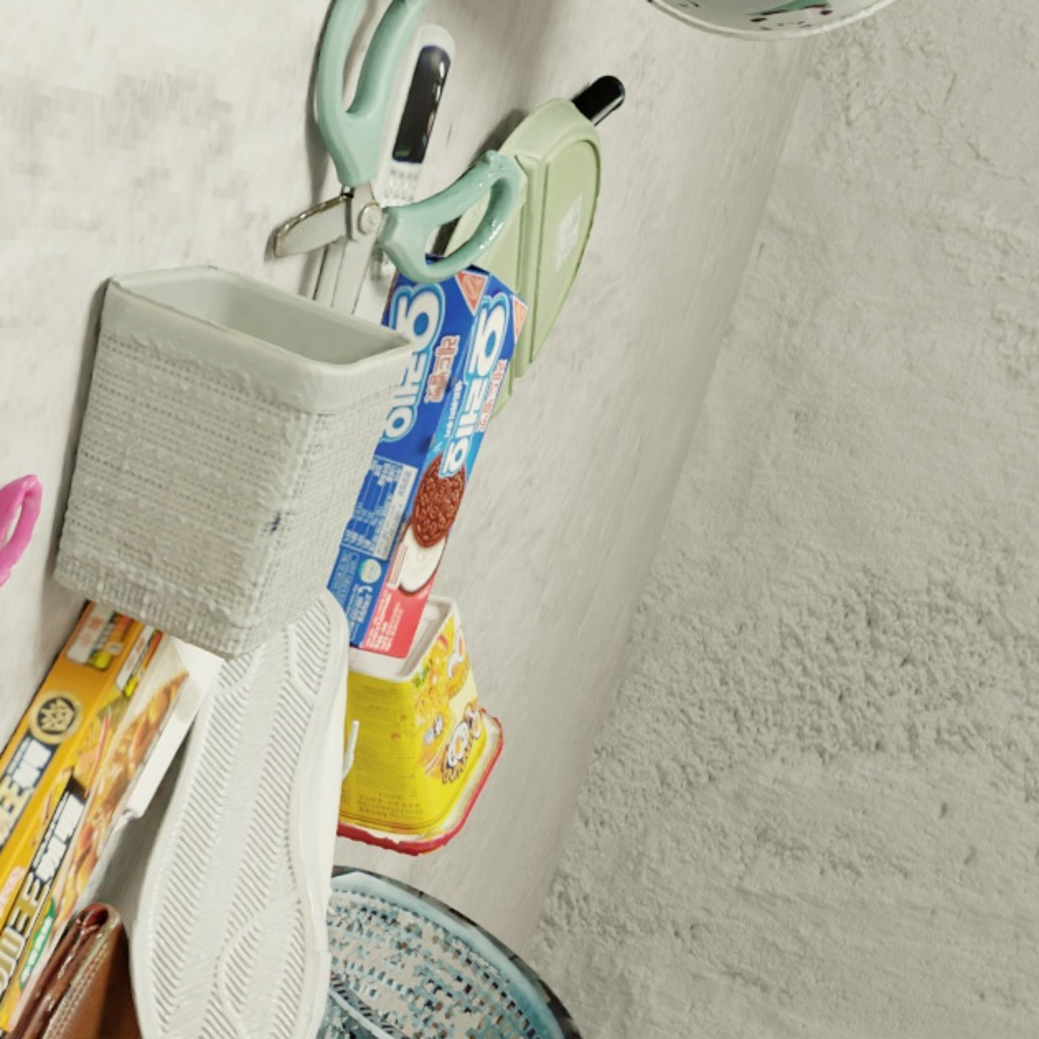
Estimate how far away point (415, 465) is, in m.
0.766
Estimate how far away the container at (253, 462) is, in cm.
54.1
